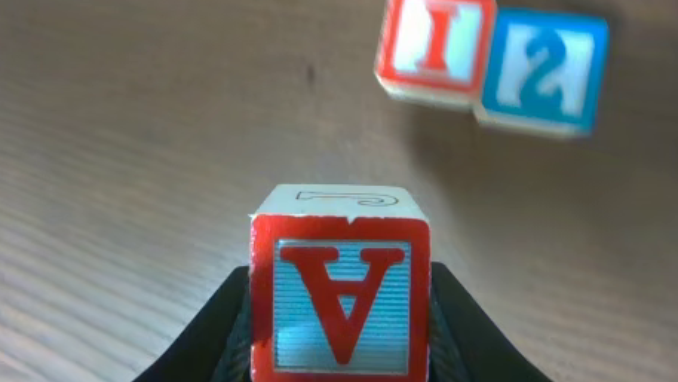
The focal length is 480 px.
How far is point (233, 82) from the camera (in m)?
0.185
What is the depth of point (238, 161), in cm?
18.2
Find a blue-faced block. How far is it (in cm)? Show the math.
Location: (539, 98)
Edges: (488, 62), (601, 81)
Apparent size = sqrt((601 - 488)**2 + (81 - 62)**2) = 115 px
Physical size ~ 3.0 cm
Depth = focal length * physical size / apparent size = 480 * 3.0 / 115 = 12.5 cm
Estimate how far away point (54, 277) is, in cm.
19.7
